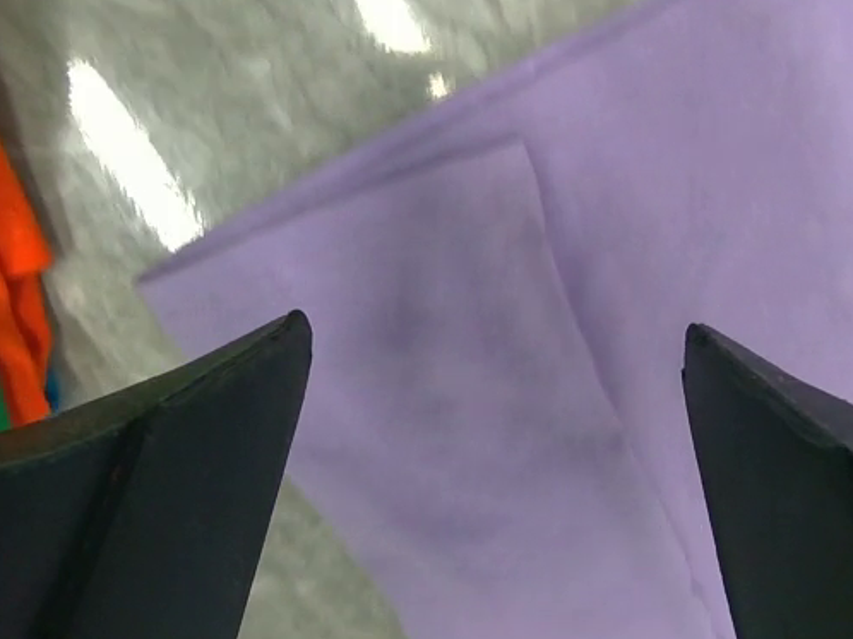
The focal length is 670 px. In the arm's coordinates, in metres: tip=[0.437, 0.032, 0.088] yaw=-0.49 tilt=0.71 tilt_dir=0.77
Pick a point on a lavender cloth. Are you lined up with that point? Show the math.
Lavender cloth: at (807, 156)
Going straight down, the gripper lands at: (448, 263)
Gap right in the image ≈ 0.127 m
Gap up in the image ≈ 0.035 m
Image right, in the arm's axes = (cos(yaw), sin(yaw)) = (cos(-0.49), sin(-0.49)) = (0.882, -0.471)
Image up, in the arm's axes = (-sin(yaw), cos(yaw)) = (0.471, 0.882)
Move = gap right × image right + gap up × image up = 0.127 × (0.882, -0.471) + 0.035 × (0.471, 0.882) = (0.128, -0.029) m
Target = tip + move = (0.437, 0.032) + (0.128, -0.029) = (0.565, 0.003) m
Distance to move = √(0.128² + (-0.029)²) = 0.131 m
Lined up (within 0.02 m)? 0.131 ≥ 0.02, so no
